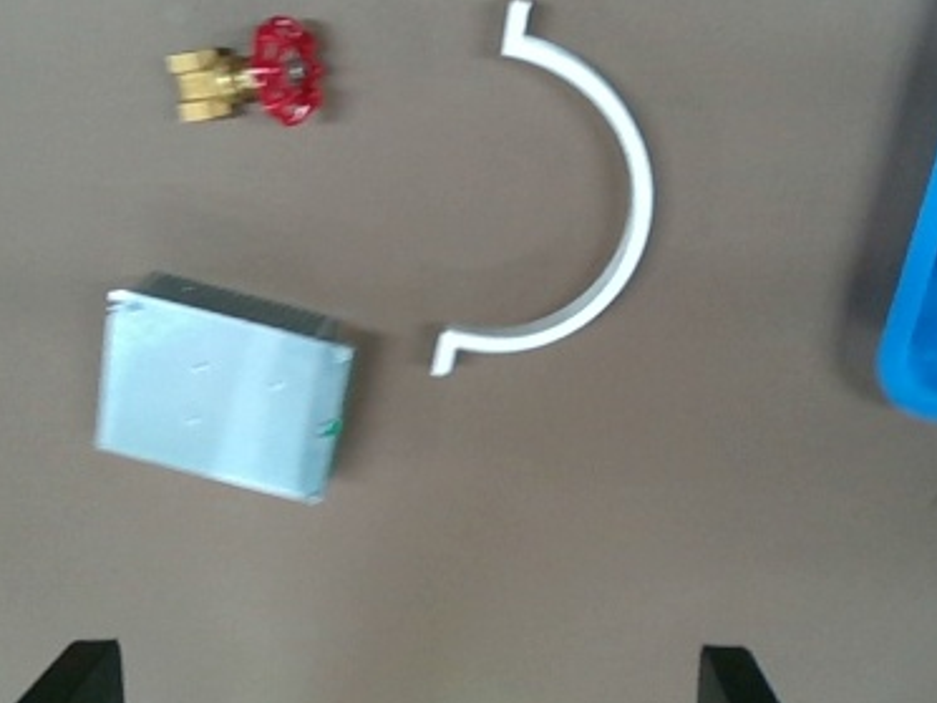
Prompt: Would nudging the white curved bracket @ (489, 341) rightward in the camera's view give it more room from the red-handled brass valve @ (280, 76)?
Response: yes

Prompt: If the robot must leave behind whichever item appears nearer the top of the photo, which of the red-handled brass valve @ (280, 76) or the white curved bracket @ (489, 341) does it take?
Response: the white curved bracket

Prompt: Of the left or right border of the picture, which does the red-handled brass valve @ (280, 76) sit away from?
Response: right

